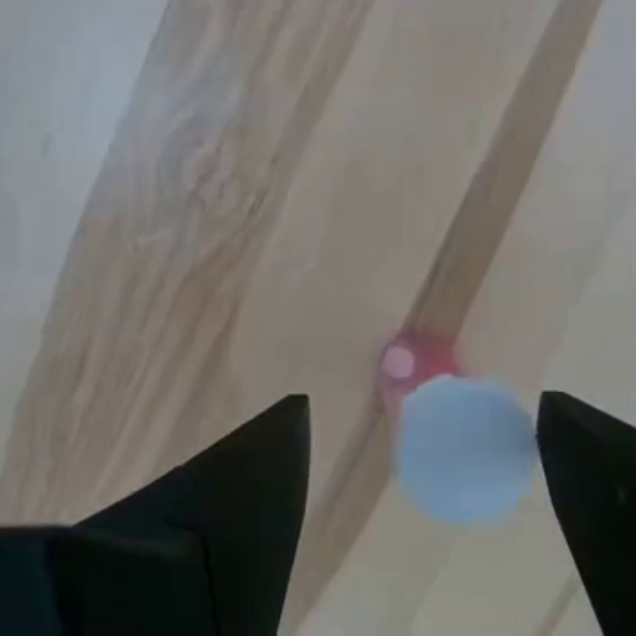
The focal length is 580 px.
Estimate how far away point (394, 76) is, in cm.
15.8
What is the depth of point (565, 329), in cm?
17.7
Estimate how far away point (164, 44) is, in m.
0.15
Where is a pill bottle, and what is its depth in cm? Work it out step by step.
Location: (462, 437)
Edge pixels: (396, 436), (524, 412)
Apparent size = √((524 - 396)² + (436 - 412)²) = 130 px
Physical size ≈ 2.5 cm
Distance = focal length × physical size / apparent size = 580 × 2.5 / 130 = 11.2 cm
